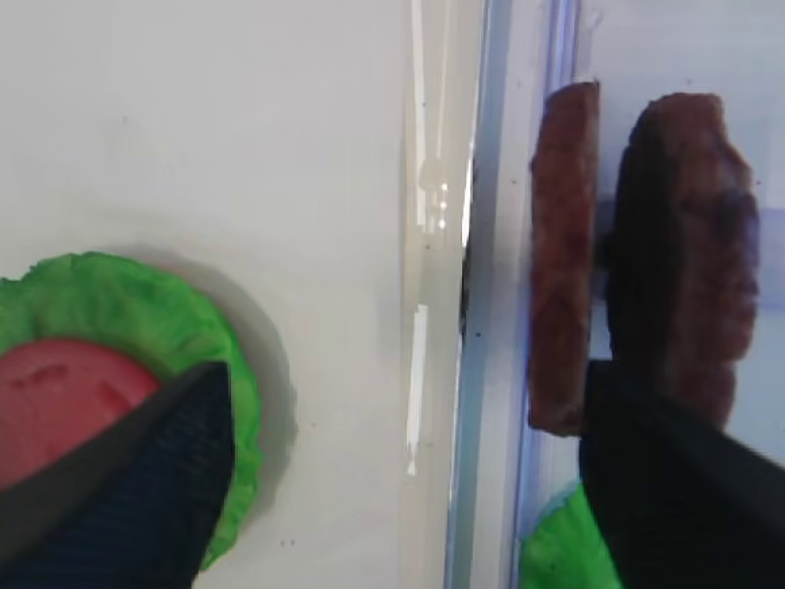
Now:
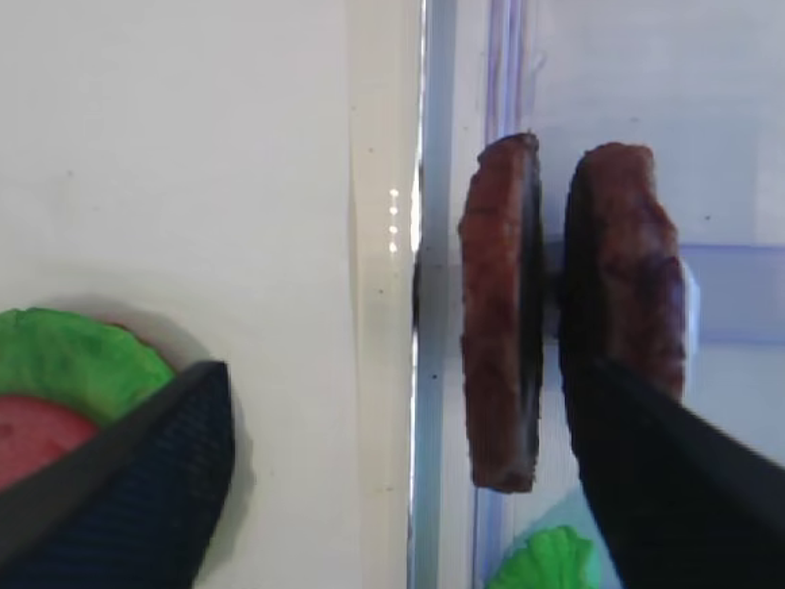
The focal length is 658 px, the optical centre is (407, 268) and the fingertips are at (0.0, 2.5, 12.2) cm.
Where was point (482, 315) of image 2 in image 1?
[555, 248]
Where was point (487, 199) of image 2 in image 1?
[560, 136]
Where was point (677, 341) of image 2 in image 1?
[751, 277]
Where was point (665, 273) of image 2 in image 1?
[741, 208]
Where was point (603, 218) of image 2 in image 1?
[675, 160]
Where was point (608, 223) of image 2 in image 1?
[681, 164]
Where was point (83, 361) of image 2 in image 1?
[136, 306]
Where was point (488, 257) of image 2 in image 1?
[562, 191]
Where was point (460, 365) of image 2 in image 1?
[518, 310]
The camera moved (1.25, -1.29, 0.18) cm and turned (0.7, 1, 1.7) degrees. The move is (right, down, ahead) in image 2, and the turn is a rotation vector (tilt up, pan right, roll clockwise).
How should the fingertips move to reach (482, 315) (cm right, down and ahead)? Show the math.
In image 1: (555, 248)
Lens distortion: small
Without the rotation = (555, 248) rotated by (-0.7, -1, -1.7) degrees = (542, 252)
Disparity in y = 252 - 315 = -63 px
Pixels from centre = 252 - 268 = -16 px
Depth = (focal length * move down - pixels from centre * move ahead) / disparity = (658 * (-1.29) - (-16) * 0.18) / (-63) = (-848.82 - (-2.88)) / (-63) = -845.94 / (-63) = 13.4 cm
Right of the camera = (x - centre x) * depth / focal length = (482 - 407) * 13.4 / 658 = 1.5 cm
Down from the camera = (y - centre y) * depth / focal length = (315 - 268) * 13.4 / 658 = 1.0 cm
Offset = (right, down, depth) - fingertips = (1.5, 1.0, 13.4) - (0.0, 2.5, 12.2) = (1.5, -1.5, 1.2) cm
Between the fingers? no
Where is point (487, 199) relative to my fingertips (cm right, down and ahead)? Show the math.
In image 1: (560, 136)
Lens distortion: small
Without the rotation = (560, 136) rotated by (-0.7, -1, -1.7) degrees = (544, 141)
Disparity in y = 141 - 199 = -58 px
Pixels from centre = 141 - 268 = -127 px
Depth = (focal length * move down - pixels from centre * move ahead) / disparity = (658 * (-1.29) - (-127) * 0.18) / (-58) = (-848.82 - (-22.86)) / (-58) = -825.96 / (-58) = 14.2 cm
Right of the camera = (x - centre x) * depth / focal length = (487 - 407) * 14.2 / 658 = 1.7 cm
Down from the camera = (y - centre y) * depth / focal length = (199 - 268) * 14.2 / 658 = -1.5 cm
Offset = (right, down, depth) - fingertips = (1.7, -1.5, 14.2) - (0.0, 2.5, 12.2) = (1.7, -4.0, 2.0) cm
Between the fingers? no
